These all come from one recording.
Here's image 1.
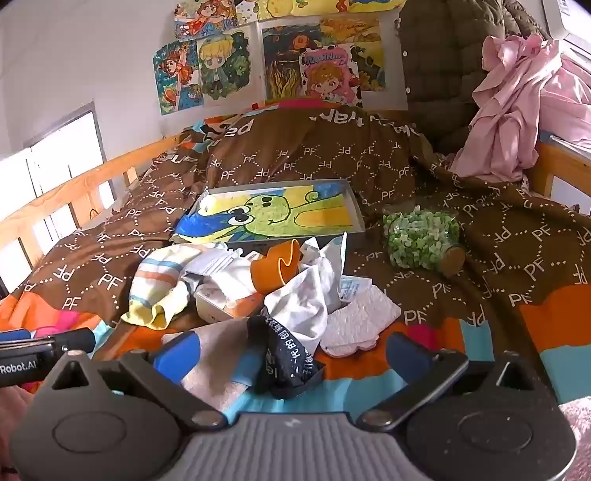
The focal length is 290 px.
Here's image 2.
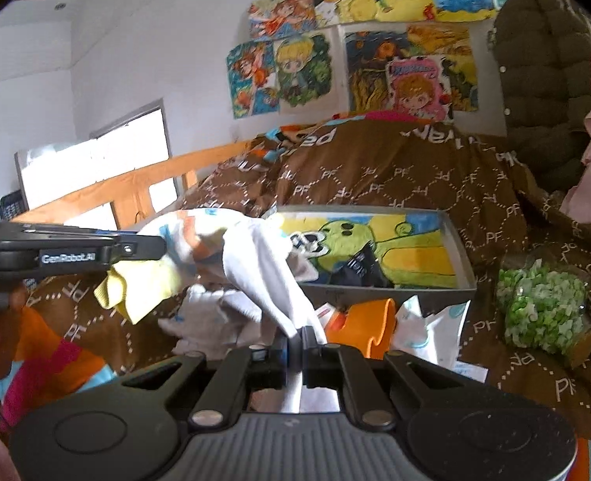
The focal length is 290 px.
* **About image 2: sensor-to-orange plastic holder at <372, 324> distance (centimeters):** 24.4
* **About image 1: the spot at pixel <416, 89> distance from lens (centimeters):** 84.4
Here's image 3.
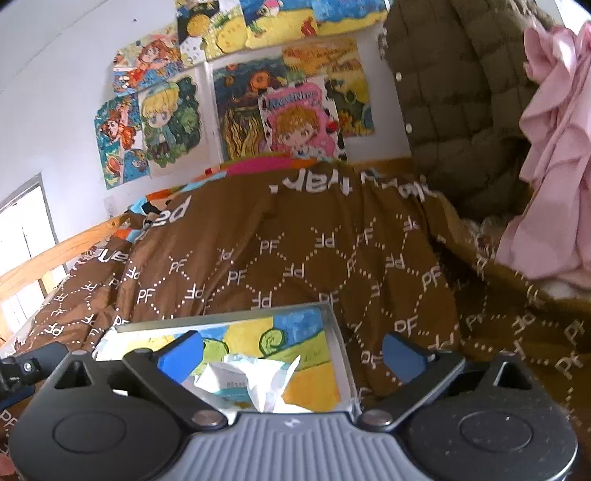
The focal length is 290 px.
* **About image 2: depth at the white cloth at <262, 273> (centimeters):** 15.4
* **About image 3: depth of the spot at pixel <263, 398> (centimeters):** 20.3
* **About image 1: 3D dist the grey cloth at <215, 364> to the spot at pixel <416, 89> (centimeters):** 100.0
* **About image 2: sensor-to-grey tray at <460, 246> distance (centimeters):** 40.8
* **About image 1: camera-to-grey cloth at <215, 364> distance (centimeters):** 27.9
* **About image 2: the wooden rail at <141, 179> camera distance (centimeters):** 64.8
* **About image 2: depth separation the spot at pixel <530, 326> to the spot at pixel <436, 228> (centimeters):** 28.1
